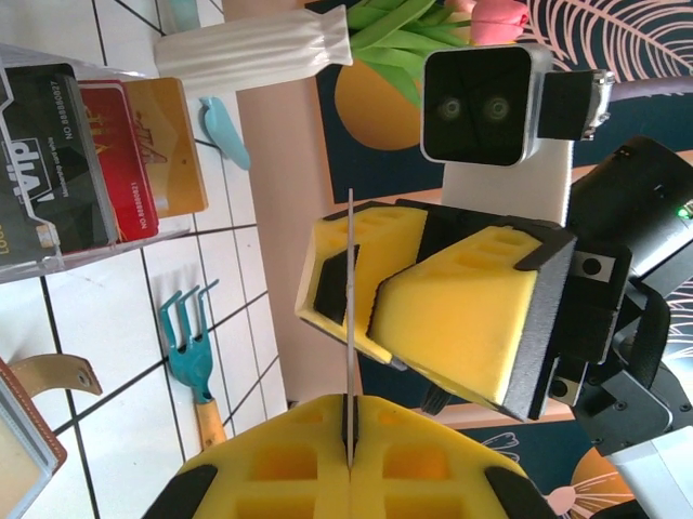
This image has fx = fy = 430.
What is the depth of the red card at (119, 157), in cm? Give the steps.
Real size ≈ 8.9 cm
Endpoints: (100, 81), (141, 238)
Size in pixels = sqrt((141 - 100)^2 + (238 - 81)^2) = 162 px
Distance from the camera = focal length * real size / size in pixels = 430 * 8.9 / 162 = 23.6 cm
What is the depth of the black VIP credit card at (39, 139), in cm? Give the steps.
Real size ≈ 8.9 cm
Endpoints: (20, 67), (70, 252)
Size in pixels = sqrt((70 - 20)^2 + (252 - 67)^2) = 192 px
Distance from the camera = focal length * real size / size in pixels = 430 * 8.9 / 192 = 19.9 cm
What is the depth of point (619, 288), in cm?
14.9
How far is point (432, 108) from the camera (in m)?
0.170
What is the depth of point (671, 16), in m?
0.593
